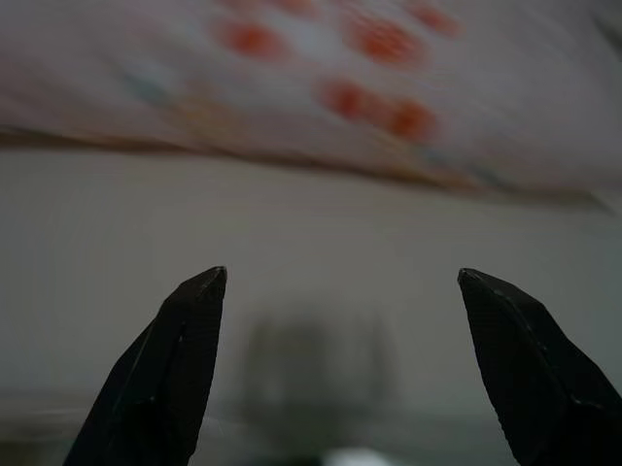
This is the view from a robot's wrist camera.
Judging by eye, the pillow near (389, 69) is 27.1 centimetres from the camera.
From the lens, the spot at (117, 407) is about 6.4 centimetres away.
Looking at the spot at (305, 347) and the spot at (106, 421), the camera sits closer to the spot at (106, 421).
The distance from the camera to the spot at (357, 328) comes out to 27.5 centimetres.
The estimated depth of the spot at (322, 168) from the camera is 34.9 centimetres.
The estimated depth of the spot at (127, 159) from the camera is 34.7 centimetres.
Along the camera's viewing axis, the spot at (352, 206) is 32.9 centimetres out.
